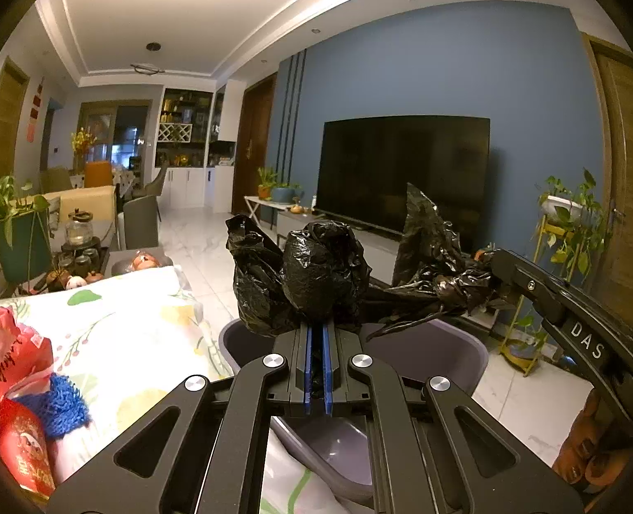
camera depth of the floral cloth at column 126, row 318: 246 mm.
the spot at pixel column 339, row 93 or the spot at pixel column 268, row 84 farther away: The spot at pixel column 268, row 84.
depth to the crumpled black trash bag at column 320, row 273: 101 mm.
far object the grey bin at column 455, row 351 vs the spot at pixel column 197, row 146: The spot at pixel column 197, row 146.
